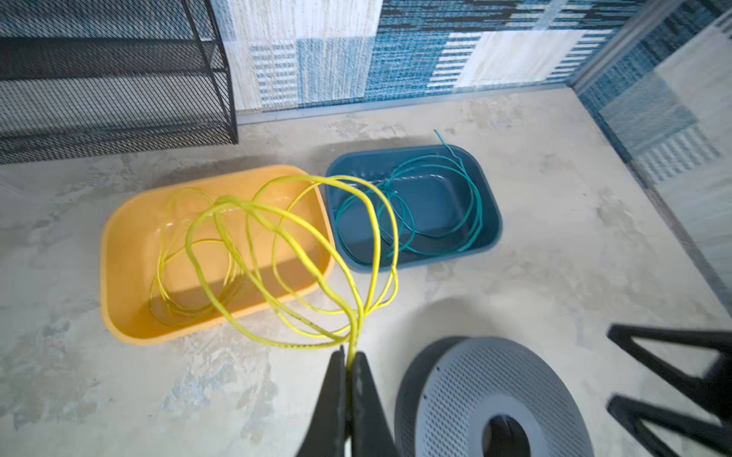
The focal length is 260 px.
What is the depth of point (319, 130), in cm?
45.7
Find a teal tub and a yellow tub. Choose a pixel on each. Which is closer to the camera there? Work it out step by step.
Teal tub: at (435, 209), depth ~ 42.8 cm
Yellow tub: at (123, 300), depth ~ 28.0 cm
Depths: 28.0 < 42.8
Closer to the camera: yellow tub
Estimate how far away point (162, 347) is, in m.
0.306
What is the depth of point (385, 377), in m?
0.330
